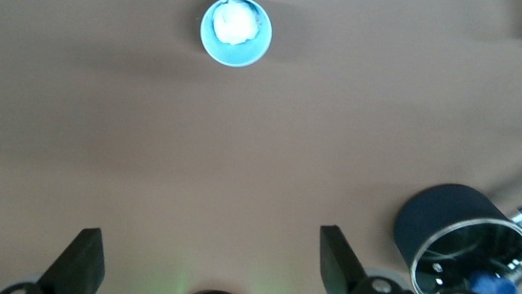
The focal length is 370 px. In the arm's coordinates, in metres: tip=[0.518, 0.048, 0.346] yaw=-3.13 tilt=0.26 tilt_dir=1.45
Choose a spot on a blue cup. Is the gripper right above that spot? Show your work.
Blue cup: pixel (241, 54)
Spot straight below the gripper: (233, 55)
Gap right in the picture ≈ 0.009 m
Gap up in the picture ≈ 0.000 m
Picture right, in the arm's axes = (cos(yaw), sin(yaw)) = (cos(-3.13), sin(-3.13)) = (-1.000, -0.012)
Picture up, in the arm's axes = (-sin(yaw), cos(yaw)) = (0.012, -1.000)
Move = gap right × picture right + gap up × picture up = 0.009 × (-1.000, -0.012) + 0.000 × (0.012, -1.000) = (-0.009, 0.000) m
New position = tip + move = (0.518, 0.048) + (-0.009, 0.000) = (0.509, 0.048) m
Distance to move = √((-0.009)² + 0.000²) = 0.009 m
Lined up (within 0.02 m)? 0.009 < 0.02, so yes
